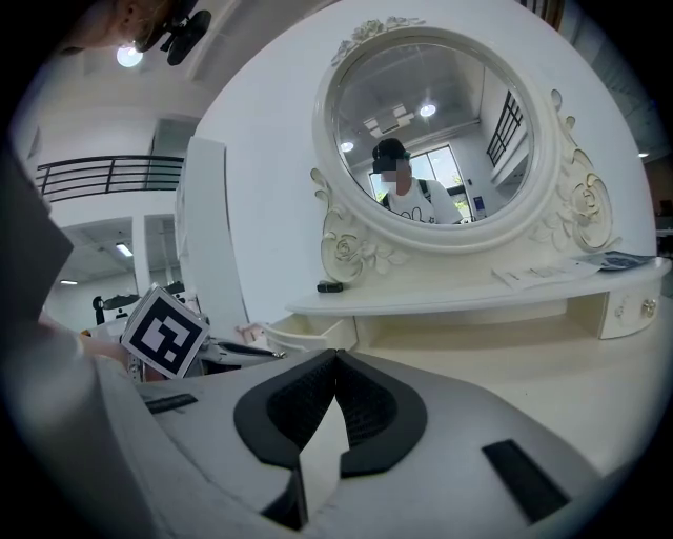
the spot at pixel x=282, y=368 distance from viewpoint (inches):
3.1
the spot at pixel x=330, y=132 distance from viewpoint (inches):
12.9
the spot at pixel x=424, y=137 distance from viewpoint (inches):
9.5
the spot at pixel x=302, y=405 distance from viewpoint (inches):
2.8
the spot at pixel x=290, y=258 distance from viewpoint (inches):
21.0
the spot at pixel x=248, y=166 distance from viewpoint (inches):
24.8
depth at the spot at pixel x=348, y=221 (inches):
13.6
